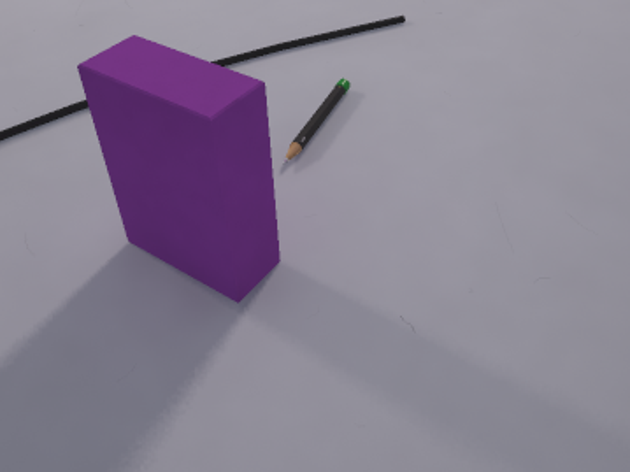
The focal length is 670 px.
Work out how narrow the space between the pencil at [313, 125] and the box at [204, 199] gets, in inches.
~2.2 inches
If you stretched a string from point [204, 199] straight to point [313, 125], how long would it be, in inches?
~5.3 inches
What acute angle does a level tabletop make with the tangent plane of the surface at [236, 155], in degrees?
~90 deg
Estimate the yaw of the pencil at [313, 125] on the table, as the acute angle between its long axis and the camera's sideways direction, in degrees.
~66 deg
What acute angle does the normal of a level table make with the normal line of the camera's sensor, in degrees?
~46 deg
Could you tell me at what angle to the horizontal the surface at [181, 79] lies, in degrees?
~0 deg
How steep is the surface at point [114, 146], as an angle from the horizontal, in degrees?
~90 deg
